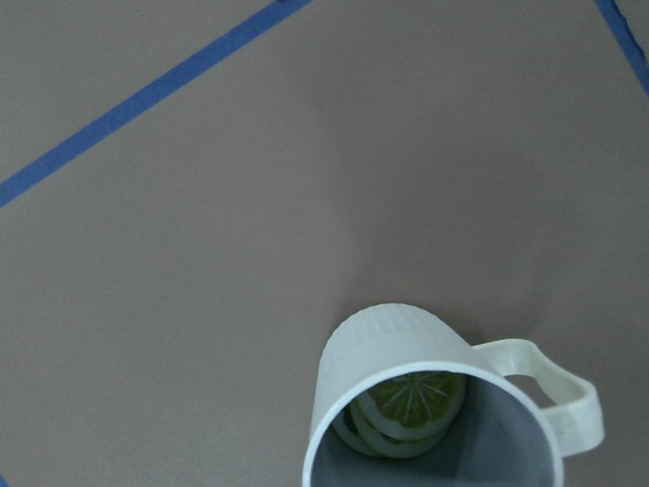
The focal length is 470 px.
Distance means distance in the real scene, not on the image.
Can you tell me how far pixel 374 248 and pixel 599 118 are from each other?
129 millimetres

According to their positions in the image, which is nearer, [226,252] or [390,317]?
[390,317]

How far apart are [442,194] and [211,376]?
15.3 cm

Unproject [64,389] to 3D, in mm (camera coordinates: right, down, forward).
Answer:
(-139, 76, 251)

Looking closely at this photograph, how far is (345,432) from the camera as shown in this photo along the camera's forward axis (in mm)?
221

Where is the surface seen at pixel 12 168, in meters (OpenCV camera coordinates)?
(-0.159, -0.039, 0.240)

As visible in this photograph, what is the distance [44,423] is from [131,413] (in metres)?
0.048

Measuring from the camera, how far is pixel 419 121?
235mm

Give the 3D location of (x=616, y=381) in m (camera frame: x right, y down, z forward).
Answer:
(0.152, 0.071, 0.246)

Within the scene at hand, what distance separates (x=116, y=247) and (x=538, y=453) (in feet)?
0.695

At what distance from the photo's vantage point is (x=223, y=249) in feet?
0.795

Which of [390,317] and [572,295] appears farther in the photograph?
[572,295]

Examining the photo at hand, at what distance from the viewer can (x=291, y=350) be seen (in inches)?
9.71

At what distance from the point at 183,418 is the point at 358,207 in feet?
0.477

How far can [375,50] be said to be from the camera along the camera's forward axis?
0.232 m

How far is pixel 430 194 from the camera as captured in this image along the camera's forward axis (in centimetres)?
23.8

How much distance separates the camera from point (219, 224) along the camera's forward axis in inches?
9.50

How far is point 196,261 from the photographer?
243 millimetres

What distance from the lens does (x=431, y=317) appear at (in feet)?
0.757

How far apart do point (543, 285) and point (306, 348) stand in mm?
126
